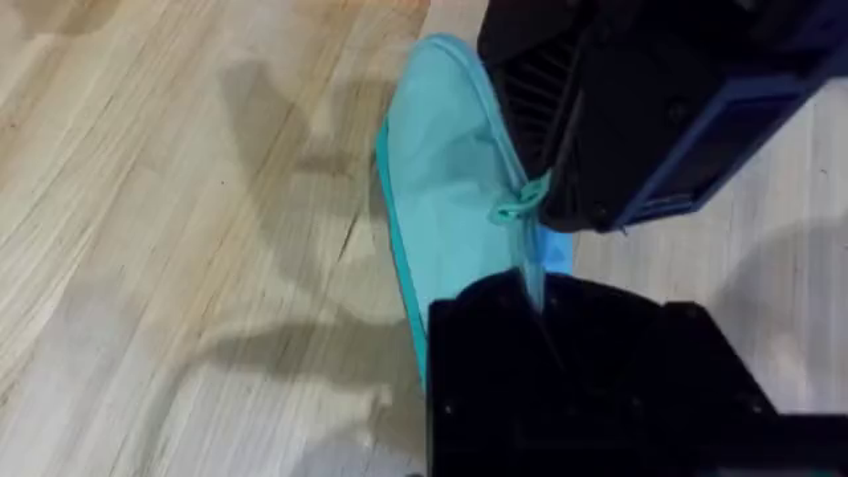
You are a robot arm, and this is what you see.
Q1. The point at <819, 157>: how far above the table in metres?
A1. 0.000 m

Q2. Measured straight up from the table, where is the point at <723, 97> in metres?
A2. 0.197 m

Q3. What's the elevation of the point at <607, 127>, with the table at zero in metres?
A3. 0.172 m

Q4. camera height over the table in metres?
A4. 0.276 m

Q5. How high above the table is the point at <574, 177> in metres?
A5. 0.153 m

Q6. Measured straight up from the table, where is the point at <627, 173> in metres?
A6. 0.170 m

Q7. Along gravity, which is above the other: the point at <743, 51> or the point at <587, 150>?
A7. the point at <743, 51>

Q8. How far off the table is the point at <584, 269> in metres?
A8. 0.000 m

